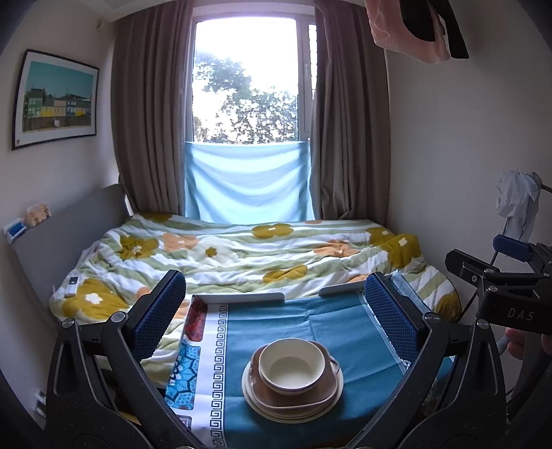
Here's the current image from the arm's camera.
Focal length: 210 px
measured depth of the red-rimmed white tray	Not visible
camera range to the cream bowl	307 mm
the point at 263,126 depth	1476 mm
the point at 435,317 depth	68 mm
